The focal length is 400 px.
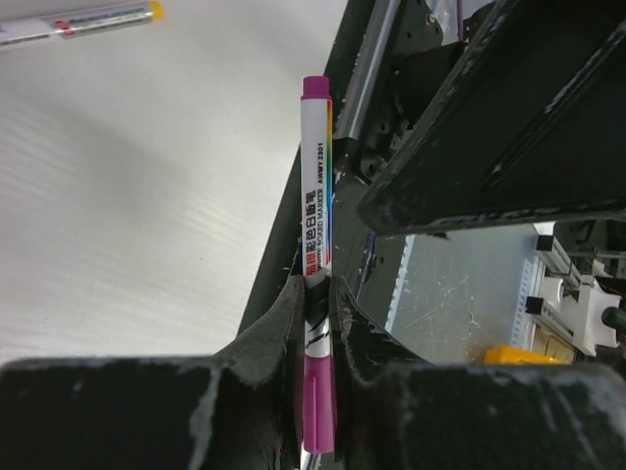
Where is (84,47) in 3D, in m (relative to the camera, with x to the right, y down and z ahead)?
(-0.110, -0.090, 0.190)

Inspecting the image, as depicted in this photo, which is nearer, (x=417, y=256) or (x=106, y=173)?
(x=106, y=173)

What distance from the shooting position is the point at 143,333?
22.0 centimetres

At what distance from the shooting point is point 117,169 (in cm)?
20.4

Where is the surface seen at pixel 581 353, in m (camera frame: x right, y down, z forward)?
(0.554, 0.245, 0.796)

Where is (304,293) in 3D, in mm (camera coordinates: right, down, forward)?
(-3, 20, 134)

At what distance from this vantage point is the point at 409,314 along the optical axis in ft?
1.313

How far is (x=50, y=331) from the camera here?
0.189 meters

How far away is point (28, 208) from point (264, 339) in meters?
0.154

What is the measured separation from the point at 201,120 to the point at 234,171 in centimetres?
3.7

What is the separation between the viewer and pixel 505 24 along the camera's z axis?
0.302 feet

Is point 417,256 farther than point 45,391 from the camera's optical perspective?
Yes

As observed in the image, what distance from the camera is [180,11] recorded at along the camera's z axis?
0.727ft

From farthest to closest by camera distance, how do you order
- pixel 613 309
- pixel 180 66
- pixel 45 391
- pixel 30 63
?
1. pixel 613 309
2. pixel 180 66
3. pixel 30 63
4. pixel 45 391

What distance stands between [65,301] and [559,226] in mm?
806

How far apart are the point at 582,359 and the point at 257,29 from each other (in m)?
0.902

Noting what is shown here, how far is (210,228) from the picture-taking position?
245mm

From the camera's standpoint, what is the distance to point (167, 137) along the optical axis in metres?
0.222

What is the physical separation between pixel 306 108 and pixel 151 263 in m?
0.138

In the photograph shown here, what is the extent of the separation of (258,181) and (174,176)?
5.9 centimetres

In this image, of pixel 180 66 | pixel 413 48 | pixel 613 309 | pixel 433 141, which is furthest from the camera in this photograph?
pixel 613 309

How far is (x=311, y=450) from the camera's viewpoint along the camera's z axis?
150mm

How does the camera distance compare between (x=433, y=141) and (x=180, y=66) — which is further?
(x=180, y=66)
